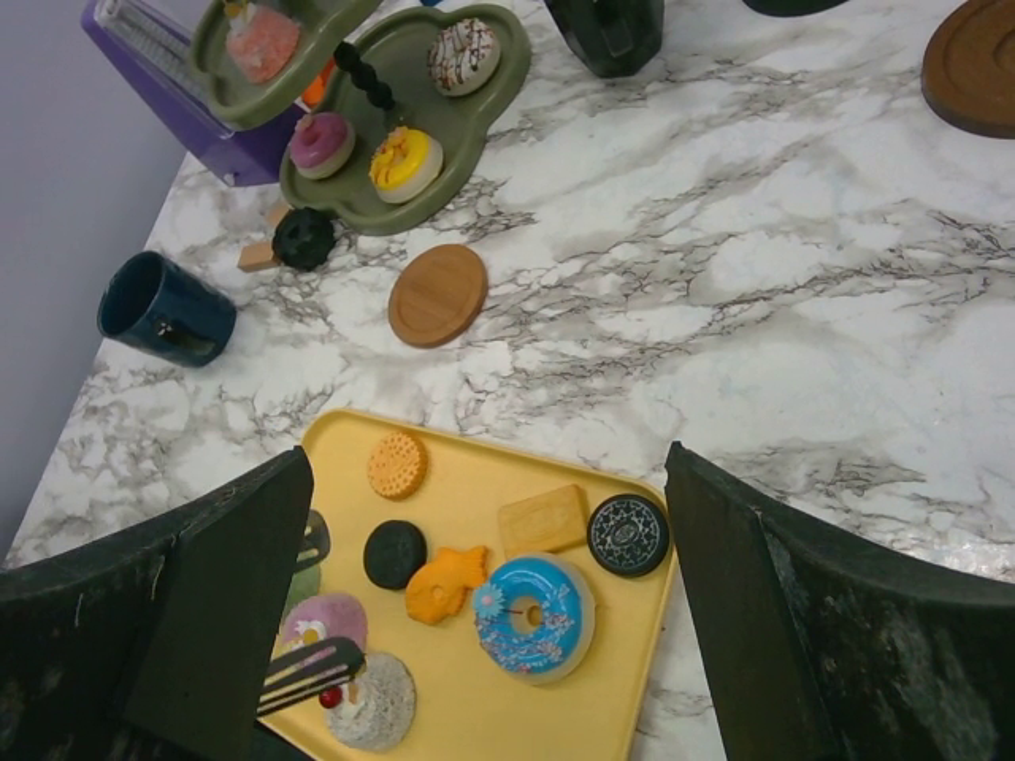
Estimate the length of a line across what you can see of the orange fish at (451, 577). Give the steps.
True size ≈ 6.3 cm
Opposite edges: (411, 617), (483, 546)
Size in the image = √((483 - 411)² + (617 - 546)²) = 101 px
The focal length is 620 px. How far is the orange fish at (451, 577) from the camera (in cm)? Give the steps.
Depth = focal length · true size / size in the image = 620 · 6.3 / 101 = 38.7 cm
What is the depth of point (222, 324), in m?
0.598
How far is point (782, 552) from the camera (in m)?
0.086
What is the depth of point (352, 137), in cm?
61.1
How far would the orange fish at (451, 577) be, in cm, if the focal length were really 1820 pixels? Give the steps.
Depth = focal length · true size / size in the image = 1820 · 6.3 / 101 = 113.5 cm
